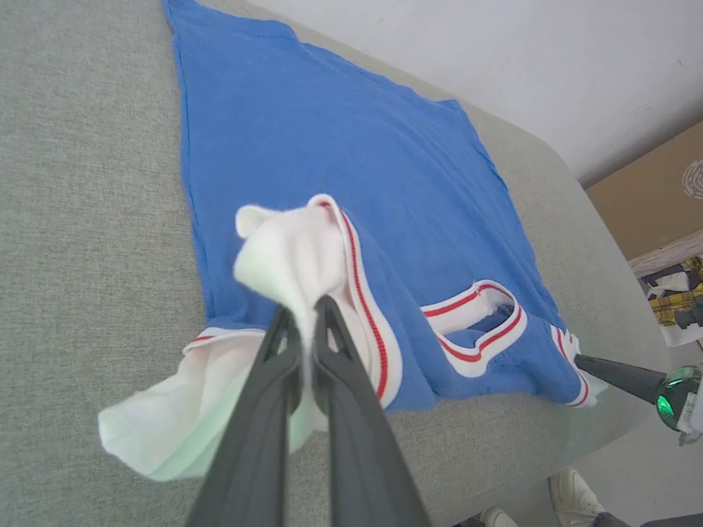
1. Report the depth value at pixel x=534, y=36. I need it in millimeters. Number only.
671
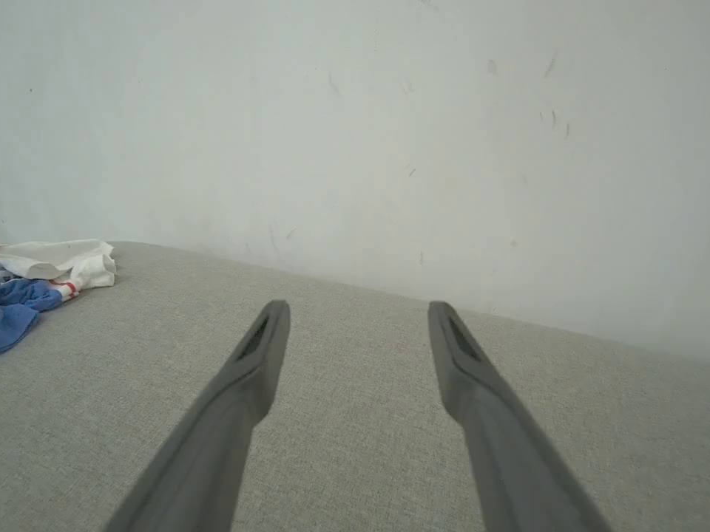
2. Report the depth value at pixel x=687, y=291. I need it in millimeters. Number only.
450
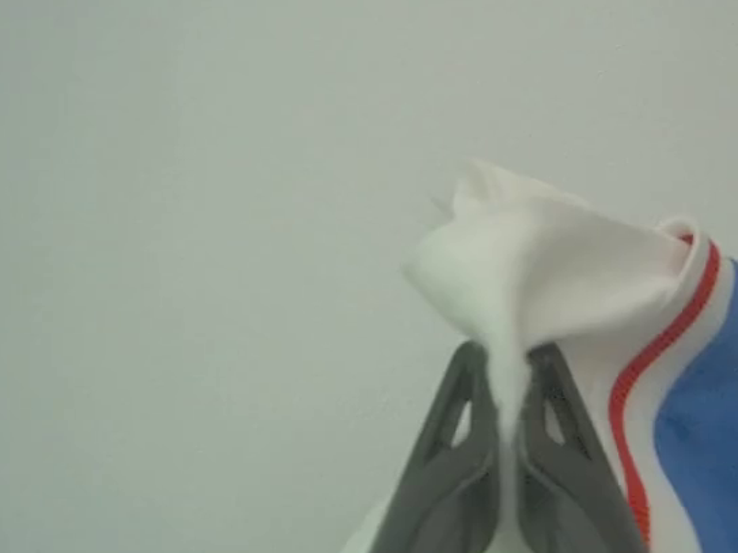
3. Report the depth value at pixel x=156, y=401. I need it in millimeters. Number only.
218
